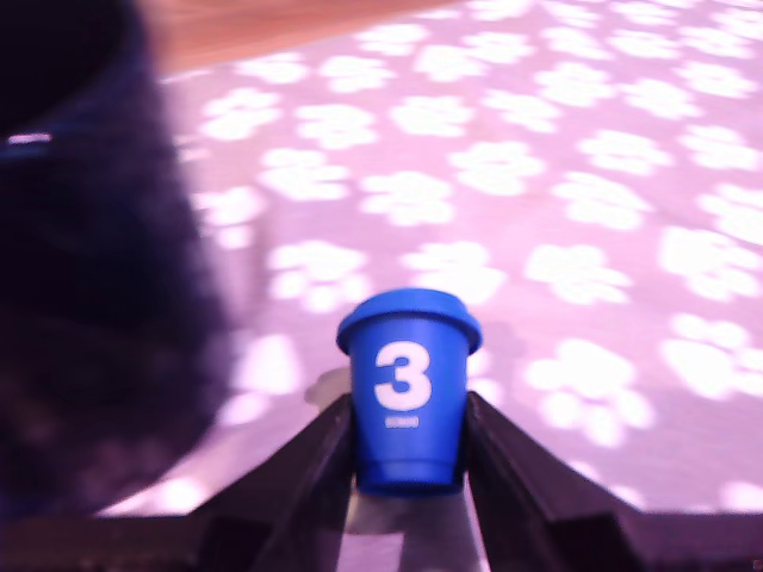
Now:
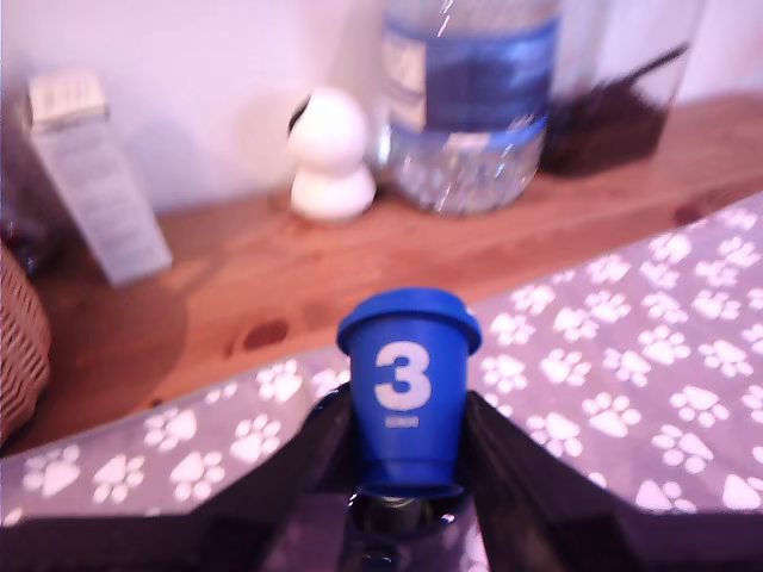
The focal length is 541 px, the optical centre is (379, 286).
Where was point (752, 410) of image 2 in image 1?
[698, 152]
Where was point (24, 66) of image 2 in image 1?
out of view
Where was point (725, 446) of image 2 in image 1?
[662, 196]
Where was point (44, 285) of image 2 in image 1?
out of view
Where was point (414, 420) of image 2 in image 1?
moved
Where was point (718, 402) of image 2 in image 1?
[648, 145]
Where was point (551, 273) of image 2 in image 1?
[416, 12]
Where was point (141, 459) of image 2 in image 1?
out of view
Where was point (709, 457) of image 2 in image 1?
[640, 209]
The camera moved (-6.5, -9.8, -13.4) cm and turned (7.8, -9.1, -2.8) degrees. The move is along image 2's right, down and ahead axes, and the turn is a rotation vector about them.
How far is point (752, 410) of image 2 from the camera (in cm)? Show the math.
Match in image 1: (698, 152)
Lens distortion: small
With the camera's turn undone = (698, 152) rotated by (-7.8, 9.1, 2.8) degrees = (822, 236)
Parallax in y = 236 - 410 = -174 px
Pixels from centre = 236 - 286 = -50 px
Depth = (focal length · move down - pixels from centre · move ahead) / parallax = (541 · (-9.8) - (-50) · (-13.4)) / (-174) = (-5301.8 - 670) / (-174) = -5971.8 / (-174) = 34.3 cm
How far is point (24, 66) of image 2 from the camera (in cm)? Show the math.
Match in image 1: out of view, so can't triangulate
Depth ≈ 43.6 cm
